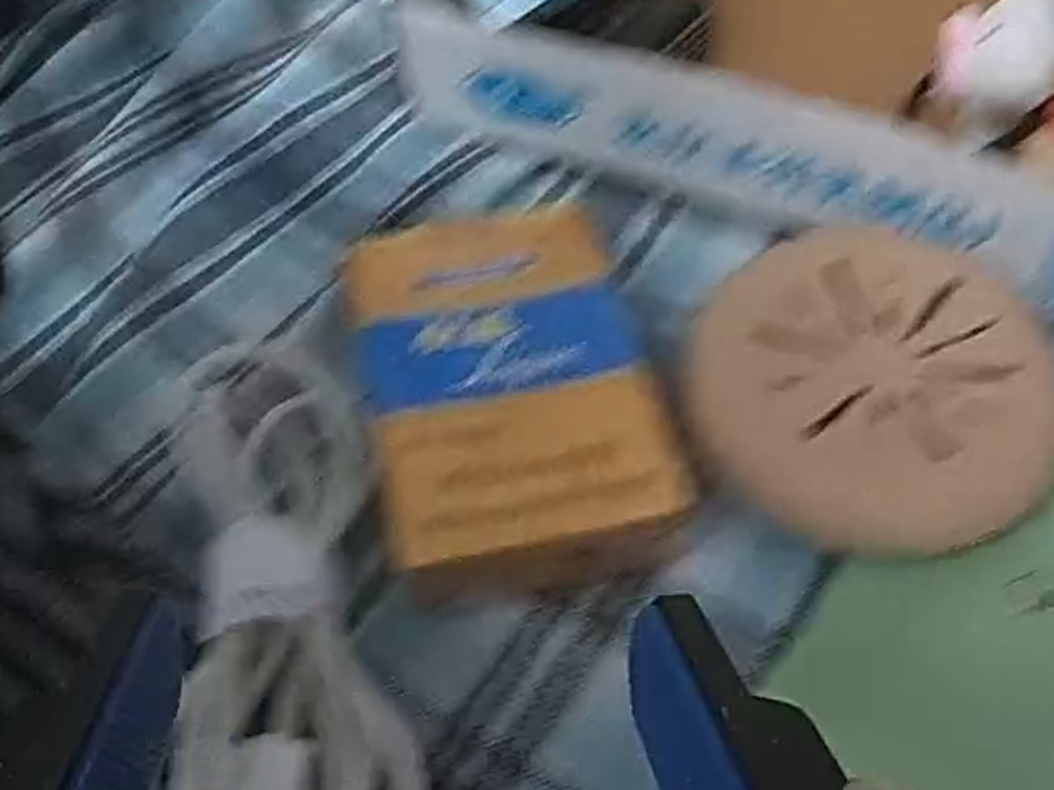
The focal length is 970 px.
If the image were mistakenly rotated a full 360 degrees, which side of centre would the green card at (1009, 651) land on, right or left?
right
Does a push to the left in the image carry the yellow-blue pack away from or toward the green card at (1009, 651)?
away from
